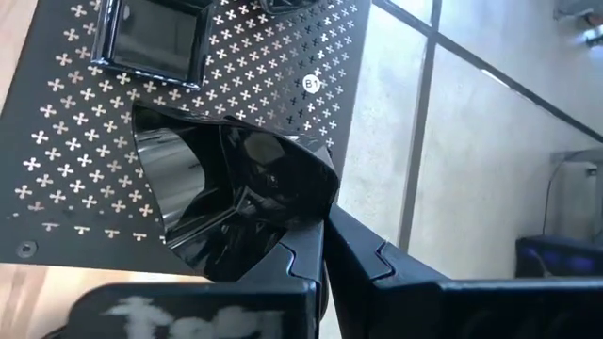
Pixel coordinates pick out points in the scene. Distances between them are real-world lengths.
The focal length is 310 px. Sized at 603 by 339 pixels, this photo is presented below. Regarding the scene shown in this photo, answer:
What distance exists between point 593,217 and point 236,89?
3492 mm

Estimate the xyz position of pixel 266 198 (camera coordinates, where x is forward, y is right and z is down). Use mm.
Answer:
(122, -13, 12)

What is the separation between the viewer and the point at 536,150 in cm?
224.8

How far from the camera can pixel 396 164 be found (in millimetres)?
1612

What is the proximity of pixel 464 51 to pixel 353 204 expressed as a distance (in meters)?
1.273

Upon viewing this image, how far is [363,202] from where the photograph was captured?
1.504 m

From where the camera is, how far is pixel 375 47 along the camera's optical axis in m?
1.571

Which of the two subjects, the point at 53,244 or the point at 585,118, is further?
the point at 585,118

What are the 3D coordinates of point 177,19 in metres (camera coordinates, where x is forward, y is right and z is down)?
(0.210, -0.084, -0.103)

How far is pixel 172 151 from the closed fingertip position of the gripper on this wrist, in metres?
0.073

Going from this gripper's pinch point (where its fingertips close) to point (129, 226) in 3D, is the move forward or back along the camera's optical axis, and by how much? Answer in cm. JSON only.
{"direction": "forward", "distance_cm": 8.6}

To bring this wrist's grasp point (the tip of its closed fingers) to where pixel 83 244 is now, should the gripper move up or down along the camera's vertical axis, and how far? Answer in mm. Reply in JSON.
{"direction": "down", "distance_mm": 28}

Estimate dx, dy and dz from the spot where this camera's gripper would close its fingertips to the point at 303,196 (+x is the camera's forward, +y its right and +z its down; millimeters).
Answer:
(3, -9, -8)

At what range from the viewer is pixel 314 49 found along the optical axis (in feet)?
0.857

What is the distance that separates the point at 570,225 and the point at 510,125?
1.079 meters

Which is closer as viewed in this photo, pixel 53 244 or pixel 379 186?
pixel 53 244

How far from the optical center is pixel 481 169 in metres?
1.939

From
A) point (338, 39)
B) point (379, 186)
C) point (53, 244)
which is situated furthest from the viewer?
point (379, 186)

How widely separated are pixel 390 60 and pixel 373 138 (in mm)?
440

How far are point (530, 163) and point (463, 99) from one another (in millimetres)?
838

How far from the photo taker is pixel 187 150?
131 millimetres

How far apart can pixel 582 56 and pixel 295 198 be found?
3.645m

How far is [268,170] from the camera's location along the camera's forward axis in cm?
12.0

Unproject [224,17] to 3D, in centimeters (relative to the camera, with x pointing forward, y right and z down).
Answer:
(22.8, -5.6, -11.2)

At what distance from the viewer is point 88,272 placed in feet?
1.015

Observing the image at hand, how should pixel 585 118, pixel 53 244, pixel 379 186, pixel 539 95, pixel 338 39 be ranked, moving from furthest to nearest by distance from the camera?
pixel 585 118 → pixel 539 95 → pixel 379 186 → pixel 338 39 → pixel 53 244

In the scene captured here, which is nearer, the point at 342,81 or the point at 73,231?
the point at 73,231
